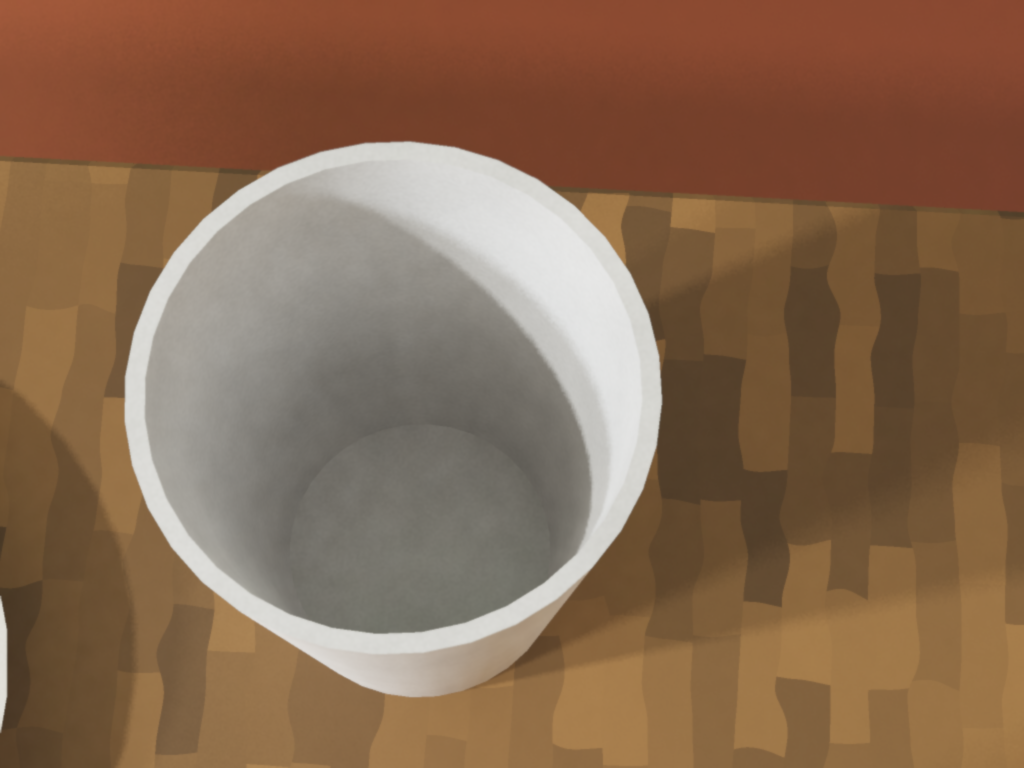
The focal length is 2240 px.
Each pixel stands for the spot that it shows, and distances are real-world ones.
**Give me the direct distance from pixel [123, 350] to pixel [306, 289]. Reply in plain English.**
In the real scene, pixel [123, 350] and pixel [306, 289] are separated by 8.7 centimetres, point to point.

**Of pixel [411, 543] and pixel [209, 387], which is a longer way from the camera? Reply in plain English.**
Of pixel [411, 543] and pixel [209, 387], the one farther from the camera is pixel [411, 543].

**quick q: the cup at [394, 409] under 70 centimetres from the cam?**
yes

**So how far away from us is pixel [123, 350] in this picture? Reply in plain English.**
From the lens, pixel [123, 350] is about 46.1 centimetres away.

